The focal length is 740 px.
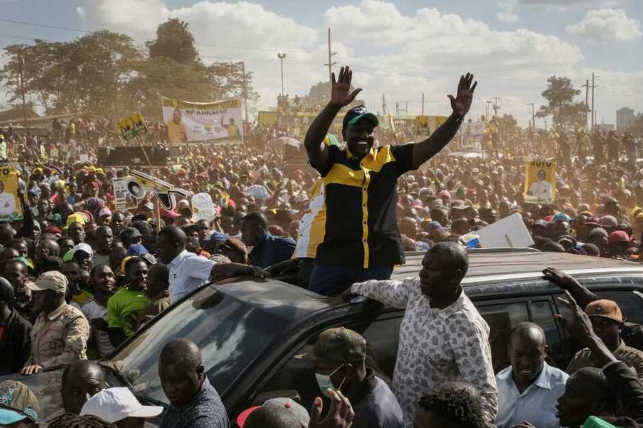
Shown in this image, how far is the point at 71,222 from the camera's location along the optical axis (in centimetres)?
1024

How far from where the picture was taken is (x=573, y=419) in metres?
3.14

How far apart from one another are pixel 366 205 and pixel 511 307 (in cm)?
96

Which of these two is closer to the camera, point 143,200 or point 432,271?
point 432,271

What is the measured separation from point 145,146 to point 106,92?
36.5 m

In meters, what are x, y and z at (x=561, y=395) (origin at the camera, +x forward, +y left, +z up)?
(3.28, -1.06, -0.80)

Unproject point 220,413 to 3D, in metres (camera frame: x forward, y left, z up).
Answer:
(2.80, 0.38, -0.76)

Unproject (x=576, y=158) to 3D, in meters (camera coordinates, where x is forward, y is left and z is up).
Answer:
(27.02, -9.25, 2.00)

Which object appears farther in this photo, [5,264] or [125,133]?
[125,133]

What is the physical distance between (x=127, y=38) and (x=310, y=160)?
56.8 m

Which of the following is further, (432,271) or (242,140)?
(242,140)

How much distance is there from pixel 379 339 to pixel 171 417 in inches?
42.5

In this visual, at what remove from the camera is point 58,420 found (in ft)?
7.54

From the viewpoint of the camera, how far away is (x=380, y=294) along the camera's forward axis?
3.50 meters

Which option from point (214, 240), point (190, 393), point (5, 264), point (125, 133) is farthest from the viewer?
point (125, 133)

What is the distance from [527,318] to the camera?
3.80m

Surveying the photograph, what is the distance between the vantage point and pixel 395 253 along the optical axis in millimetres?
4213

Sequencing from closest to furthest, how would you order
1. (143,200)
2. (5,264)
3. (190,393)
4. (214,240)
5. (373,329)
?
(190,393), (373,329), (5,264), (214,240), (143,200)

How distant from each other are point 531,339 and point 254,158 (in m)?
24.6

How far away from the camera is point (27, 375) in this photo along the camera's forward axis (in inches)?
166

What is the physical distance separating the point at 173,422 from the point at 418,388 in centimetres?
109

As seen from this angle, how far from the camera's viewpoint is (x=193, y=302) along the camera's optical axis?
4139 millimetres

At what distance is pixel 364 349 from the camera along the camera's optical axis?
3.01 meters
